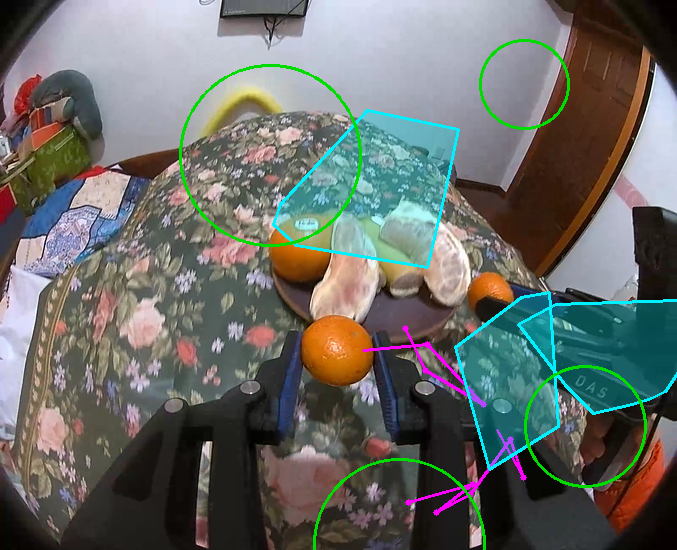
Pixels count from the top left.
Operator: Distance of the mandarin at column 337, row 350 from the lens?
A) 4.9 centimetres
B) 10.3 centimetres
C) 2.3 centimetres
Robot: B) 10.3 centimetres
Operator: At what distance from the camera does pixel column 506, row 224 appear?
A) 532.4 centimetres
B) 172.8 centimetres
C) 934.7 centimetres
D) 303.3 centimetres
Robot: B) 172.8 centimetres
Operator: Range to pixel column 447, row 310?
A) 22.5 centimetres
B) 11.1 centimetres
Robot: A) 22.5 centimetres
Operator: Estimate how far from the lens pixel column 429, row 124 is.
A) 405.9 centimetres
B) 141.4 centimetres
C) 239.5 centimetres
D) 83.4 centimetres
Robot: B) 141.4 centimetres
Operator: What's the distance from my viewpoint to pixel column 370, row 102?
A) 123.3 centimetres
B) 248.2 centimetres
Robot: A) 123.3 centimetres
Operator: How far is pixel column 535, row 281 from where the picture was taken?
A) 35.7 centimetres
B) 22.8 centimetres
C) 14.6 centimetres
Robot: A) 35.7 centimetres
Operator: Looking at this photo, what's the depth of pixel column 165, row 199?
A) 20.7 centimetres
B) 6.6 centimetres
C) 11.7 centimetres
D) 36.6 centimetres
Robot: D) 36.6 centimetres
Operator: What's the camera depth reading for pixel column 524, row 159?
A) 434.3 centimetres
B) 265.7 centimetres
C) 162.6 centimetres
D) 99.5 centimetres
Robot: C) 162.6 centimetres
